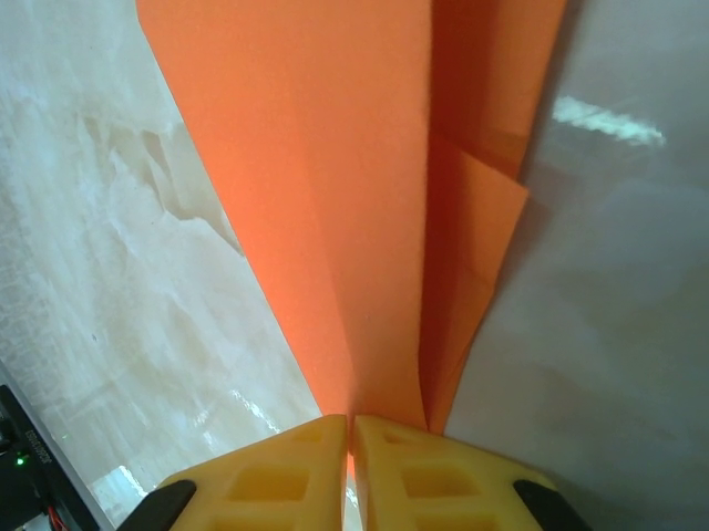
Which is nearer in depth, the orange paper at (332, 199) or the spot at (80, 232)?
That's the orange paper at (332, 199).

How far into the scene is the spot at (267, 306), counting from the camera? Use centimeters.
Approximately 10.0 cm.

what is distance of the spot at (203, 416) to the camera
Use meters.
0.141 m.

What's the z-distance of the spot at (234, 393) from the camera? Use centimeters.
Looks like 12.2 cm.

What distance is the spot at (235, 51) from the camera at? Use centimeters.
The depth is 8.0 cm.

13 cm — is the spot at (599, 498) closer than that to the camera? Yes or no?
yes

